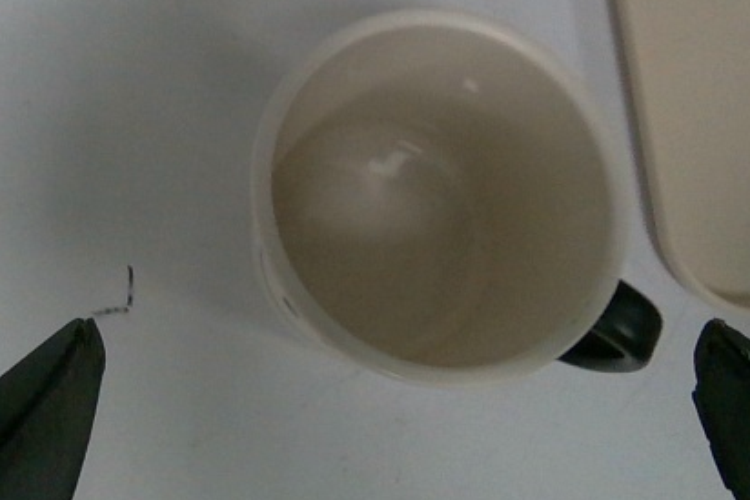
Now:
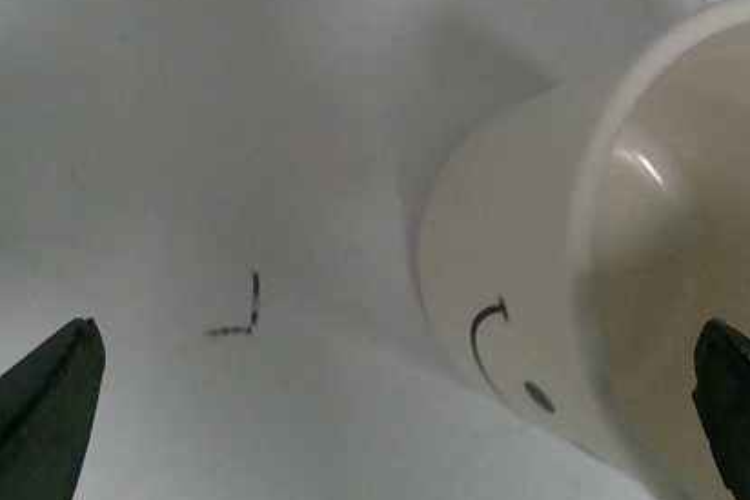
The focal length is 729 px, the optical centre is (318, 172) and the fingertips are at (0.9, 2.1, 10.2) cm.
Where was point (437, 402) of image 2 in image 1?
[280, 358]
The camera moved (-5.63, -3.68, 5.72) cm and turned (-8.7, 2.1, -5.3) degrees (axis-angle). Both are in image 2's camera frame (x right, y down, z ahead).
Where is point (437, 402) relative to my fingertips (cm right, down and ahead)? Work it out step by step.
Same point in image 1: (280, 358)
Lens distortion: small
Corrected for the turn = (280, 358) rotated by (8.7, -2.1, 5.3) degrees = (243, 239)
Parallax in x = 243 - 437 = -194 px
Pixels from centre = 243 - 318 = -75 px
Depth = (focal length · move right - pixels from centre · move ahead) / parallax = (729 · (-5.63) - (-75) · 5.72) / (-194) = (-4104.27 - (-429)) / (-194) = -3675.27 / (-194) = 18.9 cm
Right of the camera = (x - centre x) · depth / focal length = (437 - 318) · 18.9 / 729 = 3.1 cm
Down from the camera = (y - centre y) · depth / focal length = (402 - 172) · 18.9 / 729 = 6.0 cm
Offset = (right, down, depth) - fingertips = (3.1, 6.0, 18.9) - (0.9, 2.1, 10.2) = (2.2, 3.9, 8.7) cm
Between the fingers? no
